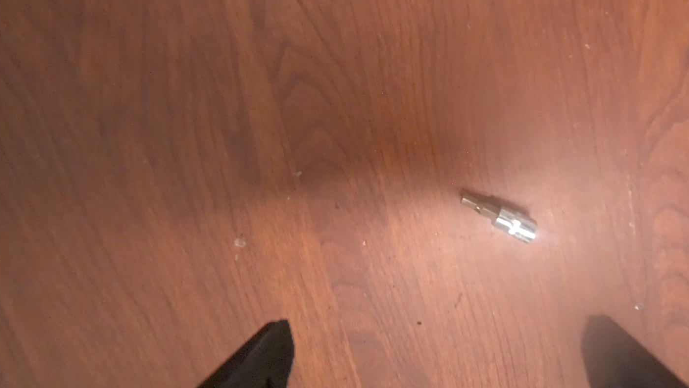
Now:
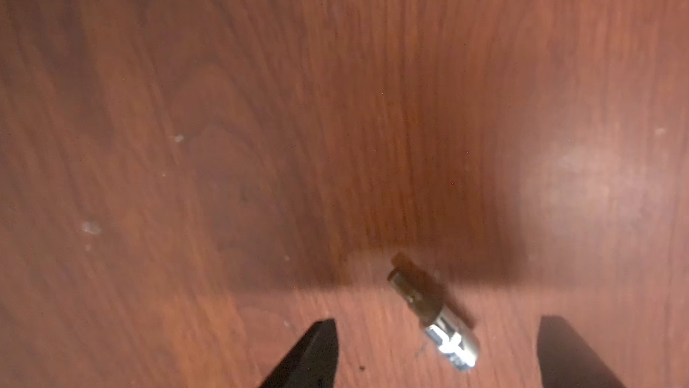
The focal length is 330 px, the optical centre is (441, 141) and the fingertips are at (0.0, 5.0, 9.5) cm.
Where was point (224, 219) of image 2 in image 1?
[325, 222]
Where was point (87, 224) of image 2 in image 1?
[237, 240]
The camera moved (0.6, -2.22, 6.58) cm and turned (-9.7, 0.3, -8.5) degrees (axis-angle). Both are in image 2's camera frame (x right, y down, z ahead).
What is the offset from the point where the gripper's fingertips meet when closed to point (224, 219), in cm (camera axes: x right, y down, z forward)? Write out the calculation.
Match in image 1: (325, 222)
Lens distortion: small
Without the rotation = (325, 222) rotated by (9.7, -0.3, 8.5) degrees = (319, 147)
Disparity in x = 319 − 224 = 95 px
Pixels from centre = 319 − 441 = -122 px
Depth = (focal length × move right − pixels from centre × move ahead) ÷ disparity = (330 × 0.6 − (-122) × 6.58) ÷ 95 = (198 − (-802.76)) ÷ 95 = 1000.76 ÷ 95 = 10.5 cm
Right of the camera ≈ -6.9 cm
Down from the camera ≈ 2.3 cm
Offset = (right, down, depth) − fingertips = (-6.9, 2.3, 10.5) − (0.0, 5.0, 9.5) = (-6.9, -2.7, 1.0) cm
Is that point where the fingertips would close? no
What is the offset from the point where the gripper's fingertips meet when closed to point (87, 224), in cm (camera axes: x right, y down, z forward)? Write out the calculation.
Match in image 1: (237, 240)
Lens distortion: small
Without the rotation = (237, 240) rotated by (9.7, -0.3, 8.5) degrees = (232, 152)
Disparity in x = 232 − 87 = 145 px
Pixels from centre = 232 − 441 = -209 px
Depth = (focal length × move right − pixels from centre × move ahead) ÷ disparity = (330 × 0.6 − (-209) × 6.58) ÷ 145 = (198 − (-1375.22)) ÷ 145 = 1573.22 ÷ 145 = 10.8 cm
Right of the camera = (x − centre x) × depth ÷ focal length = (87 − 441) × 10.8 ÷ 330 = -11.6 cm
Down from the camera = (y − centre y) × depth ÷ focal length = (224 − 141) × 10.8 ÷ 330 = 2.7 cm
Offset = (right, down, depth) − fingertips = (-11.6, 2.7, 10.8) − (0.0, 5.0, 9.5) = (-11.6, -2.3, 1.3) cm
Is that point where the fingertips would close? no
